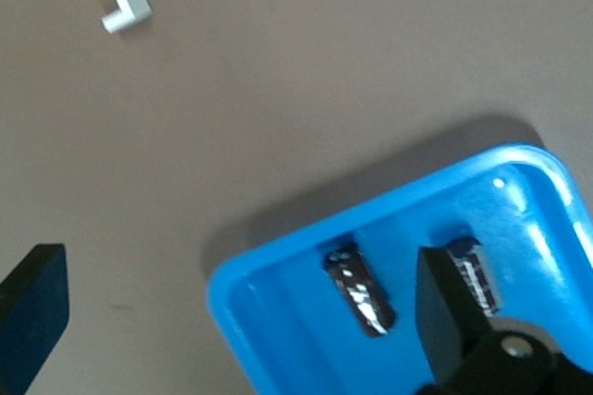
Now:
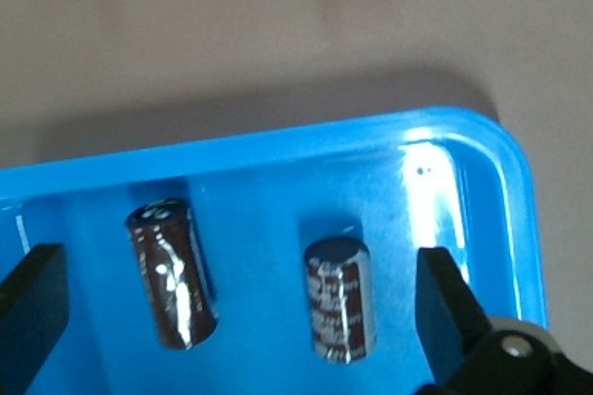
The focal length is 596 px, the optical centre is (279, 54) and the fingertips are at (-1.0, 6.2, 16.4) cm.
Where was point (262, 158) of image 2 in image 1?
[396, 206]
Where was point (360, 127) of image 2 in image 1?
[453, 170]
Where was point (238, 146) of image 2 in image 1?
[381, 204]
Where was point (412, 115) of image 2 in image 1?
[485, 154]
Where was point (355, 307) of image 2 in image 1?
[482, 281]
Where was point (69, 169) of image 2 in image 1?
[282, 246]
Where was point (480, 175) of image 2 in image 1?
[537, 180]
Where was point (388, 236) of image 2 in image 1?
[489, 229]
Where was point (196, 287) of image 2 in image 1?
[376, 295]
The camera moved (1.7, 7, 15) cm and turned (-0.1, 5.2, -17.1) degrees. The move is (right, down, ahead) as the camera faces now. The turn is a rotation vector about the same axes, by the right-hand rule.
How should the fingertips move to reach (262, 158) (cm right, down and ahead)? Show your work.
Same point in image 1: (396, 206)
Lens distortion: small
Without the rotation = (396, 206) rotated by (0.1, -5.2, 17.1) degrees = (293, 223)
Shift in y = 223 - 158 = 65 px
Pixels from centre = 223 - 54 = 169 px
Depth = (focal length × move down - pixels from centre × move ahead) / shift = (596 × 7 - 169 × 15) / 65 = (4172 - 2535) / 65 = 1637 / 65 = 25.2 cm
Right of the camera = (x - centre x) × depth / focal length = (262 - 279) × 25.2 / 596 = -0.7 cm
Down from the camera = (y - centre y) × depth / focal length = (158 - 54) × 25.2 / 596 = 4.4 cm
From the fingertips = (right, down, depth) - fingertips = (-0.7, 4.4, 25.2) - (-1.0, 6.2, 16.4) = (0.3, -1.8, 8.8) cm
Between the fingers? no
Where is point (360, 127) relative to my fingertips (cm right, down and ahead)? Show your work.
Same point in image 1: (453, 170)
Lens distortion: small
Without the rotation = (453, 170) rotated by (0.1, -5.2, 17.1) degrees = (356, 204)
Shift in y = 204 - 127 = 77 px
Pixels from centre = 204 - 54 = 150 px
Depth = (focal length × move down - pixels from centre × move ahead) / shift = (596 × 7 - 150 × 15) / 77 = (4172 - 2250) / 77 = 1922 / 77 = 25.0 cm
Right of the camera = (x - centre x) × depth / focal length = (360 - 279) × 25.0 / 596 = 3.4 cm
Down from the camera = (y - centre y) × depth / focal length = (127 - 54) × 25.0 / 596 = 3.1 cm
From the fingertips = (right, down, depth) - fingertips = (3.4, 3.1, 25.0) - (-1.0, 6.2, 16.4) = (4.4, -3.1, 8.6) cm
Between the fingers? no
